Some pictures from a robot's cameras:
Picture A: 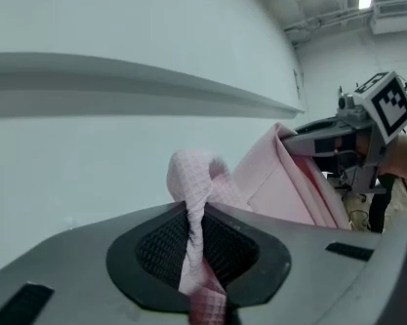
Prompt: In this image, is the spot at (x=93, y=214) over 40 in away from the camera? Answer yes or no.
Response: No.

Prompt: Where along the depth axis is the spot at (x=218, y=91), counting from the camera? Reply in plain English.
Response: It's roughly 32.3 in from the lens.

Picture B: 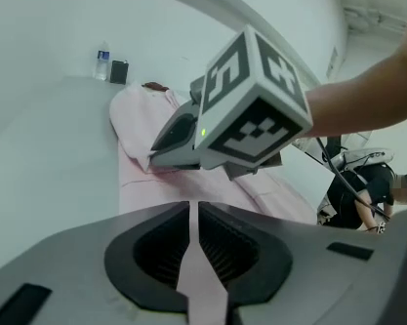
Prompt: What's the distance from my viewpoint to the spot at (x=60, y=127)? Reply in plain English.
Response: About 8.9 in.

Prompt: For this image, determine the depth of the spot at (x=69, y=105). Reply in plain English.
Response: It's roughly 12.0 in from the lens.

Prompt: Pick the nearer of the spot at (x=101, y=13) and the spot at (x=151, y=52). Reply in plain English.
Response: The spot at (x=101, y=13) is in front.

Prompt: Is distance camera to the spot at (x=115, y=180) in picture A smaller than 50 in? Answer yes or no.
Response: Yes.

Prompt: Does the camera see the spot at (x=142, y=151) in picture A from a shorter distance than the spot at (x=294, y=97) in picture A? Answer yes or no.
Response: Yes.

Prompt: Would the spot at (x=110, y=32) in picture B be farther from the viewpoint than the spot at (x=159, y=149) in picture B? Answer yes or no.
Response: Yes.

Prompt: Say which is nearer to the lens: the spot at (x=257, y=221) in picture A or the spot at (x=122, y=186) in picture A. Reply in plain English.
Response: Going with the spot at (x=257, y=221) in picture A.

